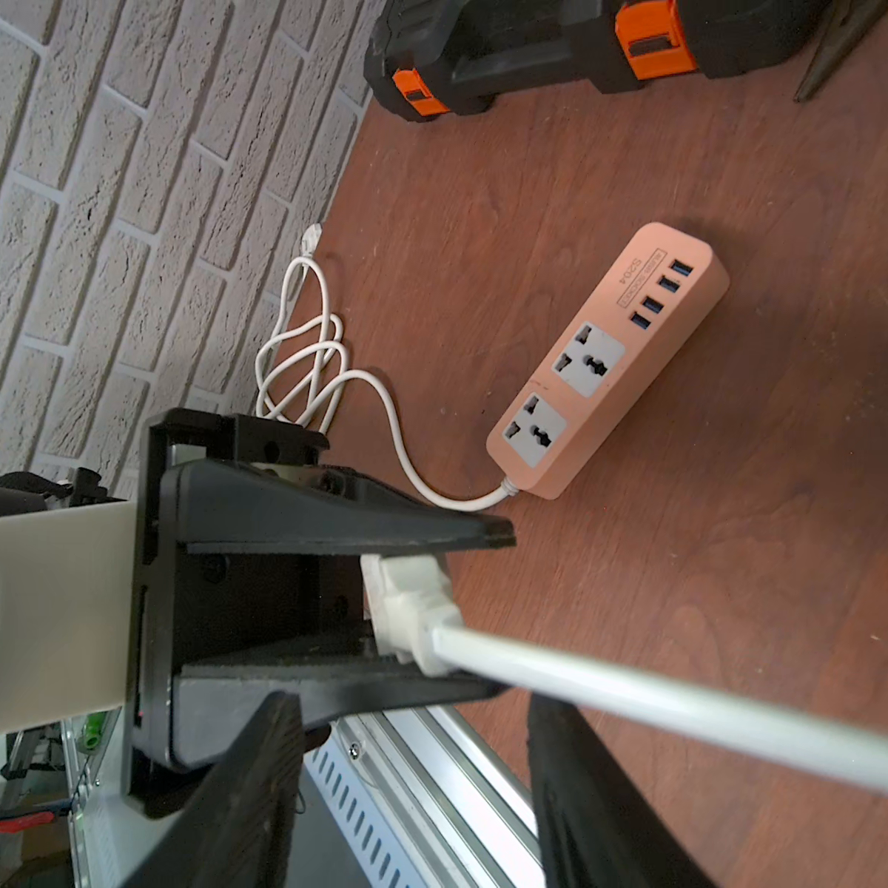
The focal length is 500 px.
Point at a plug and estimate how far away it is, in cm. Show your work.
Location: (665, 282)
Opposite edges: (566, 329), (643, 390)
Size in pixels = √((643 − 566)² + (390 − 329)²) = 98 px
True size ≈ 5.5 cm
Distance from the camera = focal length × true size / size in pixels = 500 × 5.5 / 98 = 28.1 cm
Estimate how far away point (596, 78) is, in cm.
33.4
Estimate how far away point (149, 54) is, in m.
0.51
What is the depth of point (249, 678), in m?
0.12
